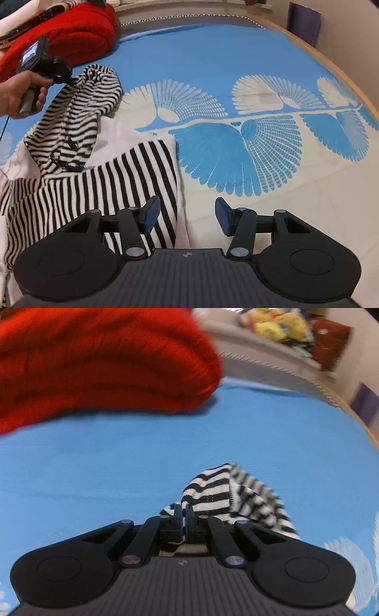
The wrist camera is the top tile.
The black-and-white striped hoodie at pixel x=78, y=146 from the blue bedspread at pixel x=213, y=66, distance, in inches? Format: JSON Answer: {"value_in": 15.9}
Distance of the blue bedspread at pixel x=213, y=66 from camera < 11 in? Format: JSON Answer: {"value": false}
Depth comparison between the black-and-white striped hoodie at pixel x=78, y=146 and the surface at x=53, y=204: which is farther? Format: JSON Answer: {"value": "black-and-white striped hoodie at pixel x=78, y=146"}
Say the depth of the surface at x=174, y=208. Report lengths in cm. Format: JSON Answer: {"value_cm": 23.1}
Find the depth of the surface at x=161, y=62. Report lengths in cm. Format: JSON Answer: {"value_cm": 47.7}
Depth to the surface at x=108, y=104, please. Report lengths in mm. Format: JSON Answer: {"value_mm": 342}
